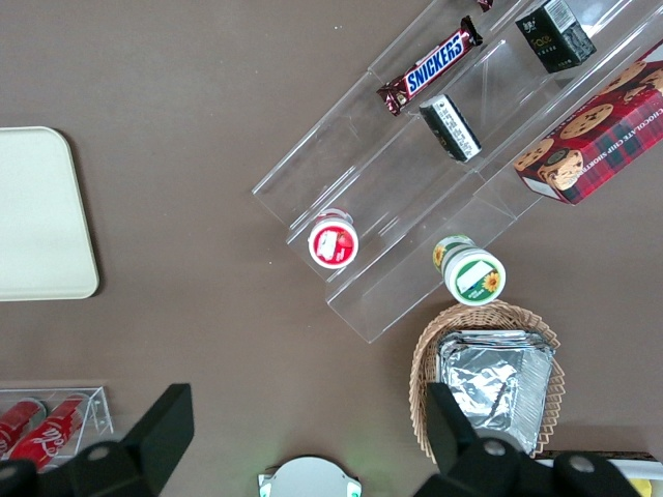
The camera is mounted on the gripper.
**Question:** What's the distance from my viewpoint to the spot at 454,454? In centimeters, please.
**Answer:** 10.8 cm

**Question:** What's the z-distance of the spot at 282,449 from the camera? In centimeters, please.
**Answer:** 70.1 cm

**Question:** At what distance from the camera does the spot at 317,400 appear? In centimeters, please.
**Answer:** 67.2 cm

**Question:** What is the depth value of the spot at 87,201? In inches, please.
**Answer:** 22.9 in

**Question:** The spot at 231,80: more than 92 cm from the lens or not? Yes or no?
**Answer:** No

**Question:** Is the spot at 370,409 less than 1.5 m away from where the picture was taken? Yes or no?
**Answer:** Yes

